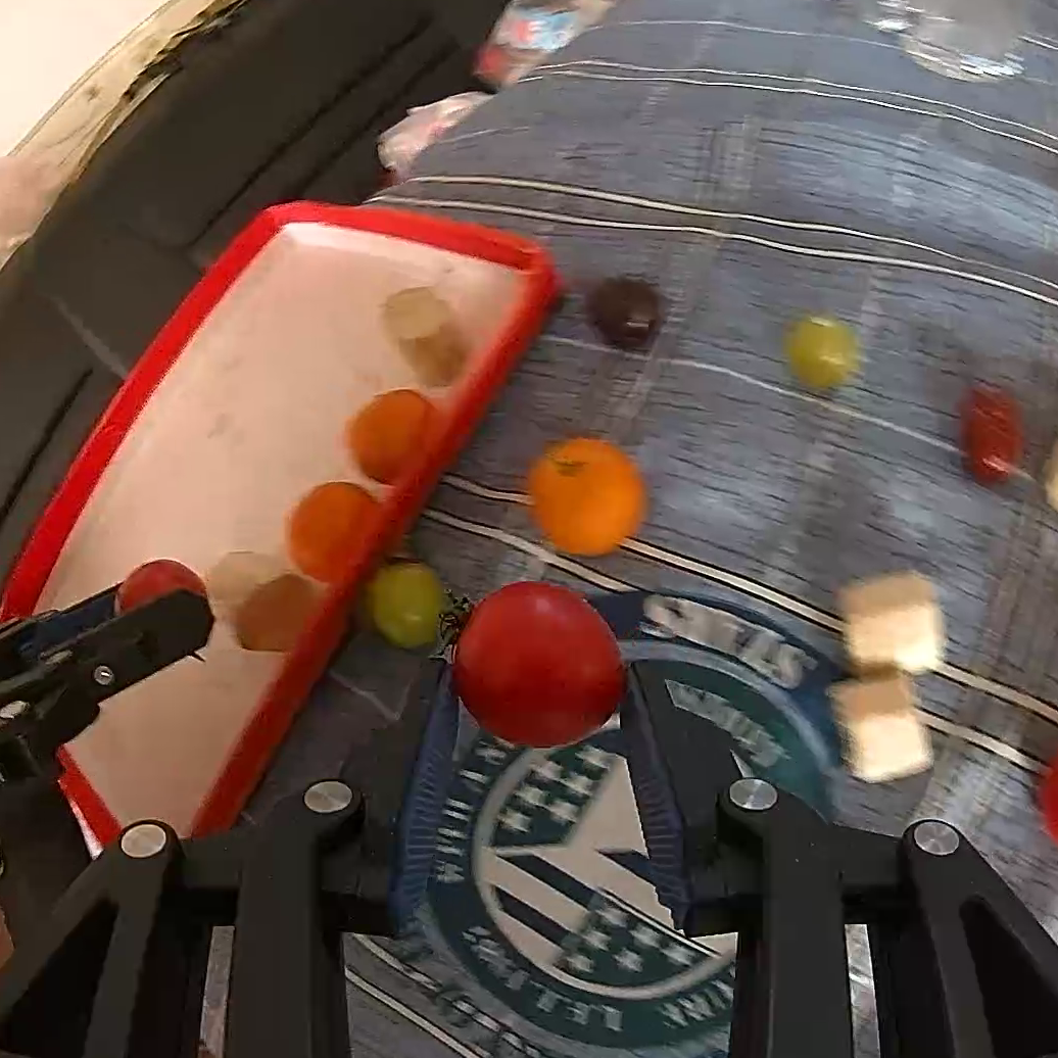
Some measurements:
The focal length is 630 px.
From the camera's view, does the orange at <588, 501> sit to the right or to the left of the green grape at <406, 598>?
Right
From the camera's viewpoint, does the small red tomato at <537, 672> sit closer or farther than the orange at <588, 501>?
Closer
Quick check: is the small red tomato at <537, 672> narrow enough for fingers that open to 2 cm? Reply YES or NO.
NO
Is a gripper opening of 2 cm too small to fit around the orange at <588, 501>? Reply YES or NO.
YES
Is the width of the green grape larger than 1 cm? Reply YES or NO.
YES
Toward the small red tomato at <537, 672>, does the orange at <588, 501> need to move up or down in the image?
Down
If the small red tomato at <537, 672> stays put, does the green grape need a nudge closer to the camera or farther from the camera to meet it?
Closer
